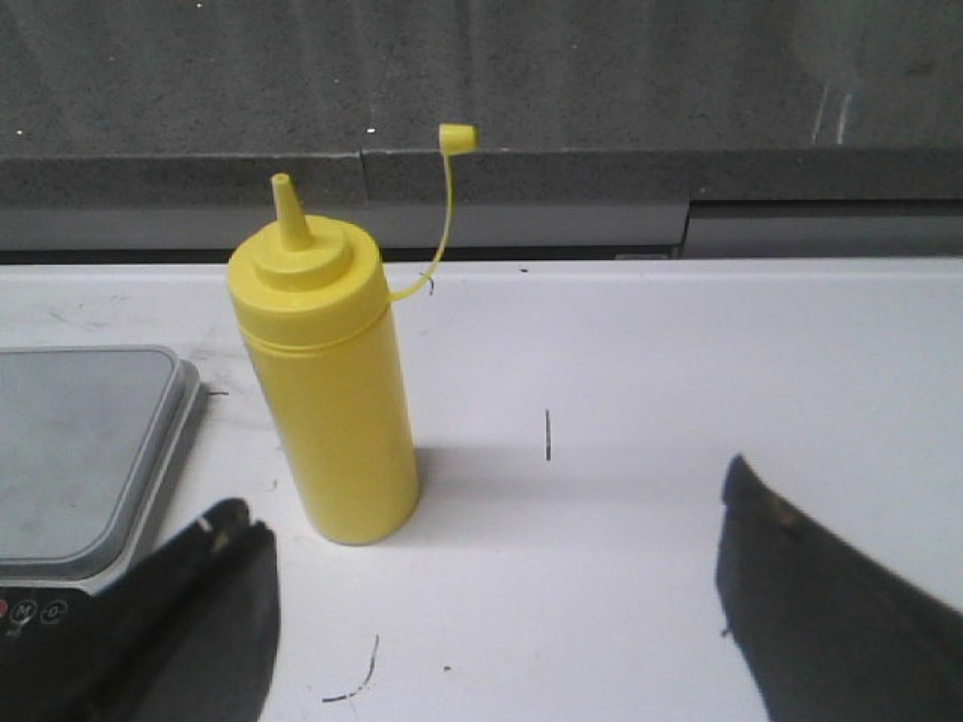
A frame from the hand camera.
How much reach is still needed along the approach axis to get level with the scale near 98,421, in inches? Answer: 10.5 in.
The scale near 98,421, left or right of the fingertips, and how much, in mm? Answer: Maybe 211 mm left.
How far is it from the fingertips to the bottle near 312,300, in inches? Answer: 7.1 in away.
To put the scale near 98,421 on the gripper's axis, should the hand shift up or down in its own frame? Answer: Move down.
